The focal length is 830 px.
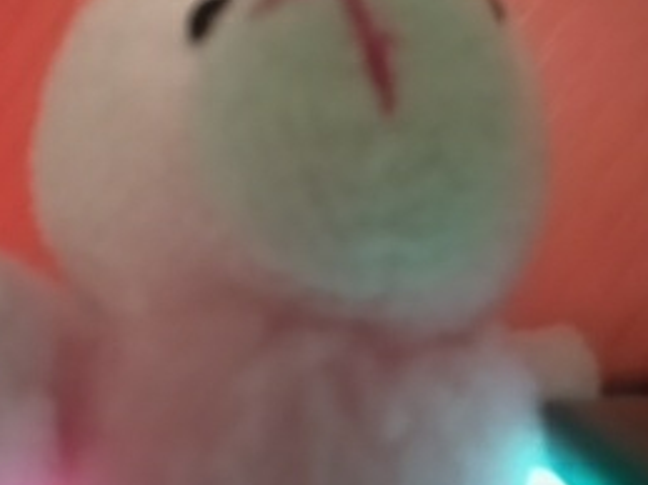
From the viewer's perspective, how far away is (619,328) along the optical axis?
184 millimetres

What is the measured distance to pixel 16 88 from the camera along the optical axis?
0.19 metres

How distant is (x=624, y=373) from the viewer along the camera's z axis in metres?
0.18

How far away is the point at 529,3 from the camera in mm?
176

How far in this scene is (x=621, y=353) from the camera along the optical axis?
0.18 metres

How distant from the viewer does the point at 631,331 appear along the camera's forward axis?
0.18 m

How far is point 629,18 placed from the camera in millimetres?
175

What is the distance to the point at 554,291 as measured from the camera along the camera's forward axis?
0.18 metres

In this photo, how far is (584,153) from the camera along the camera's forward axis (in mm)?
180
